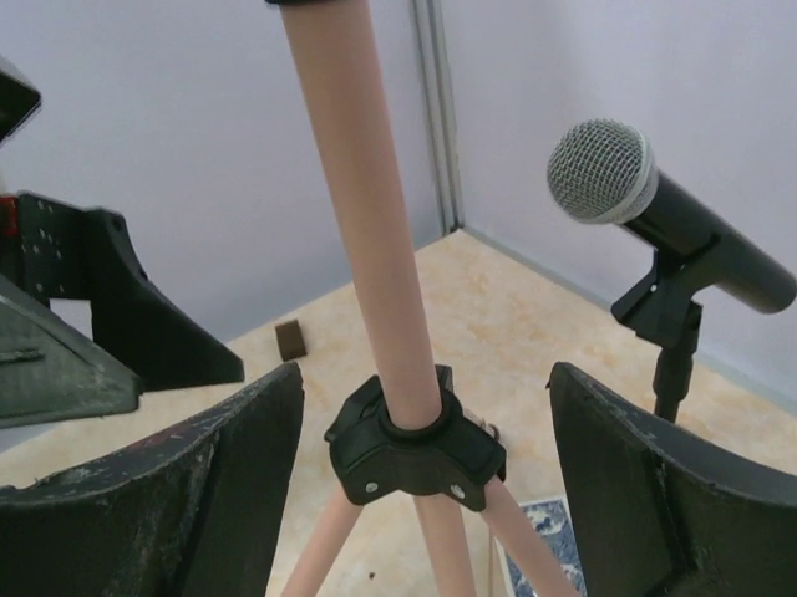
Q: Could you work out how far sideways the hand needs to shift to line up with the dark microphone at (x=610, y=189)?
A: Probably 8.3 centimeters right.
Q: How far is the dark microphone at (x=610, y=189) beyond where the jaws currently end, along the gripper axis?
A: 12.1 centimeters forward.
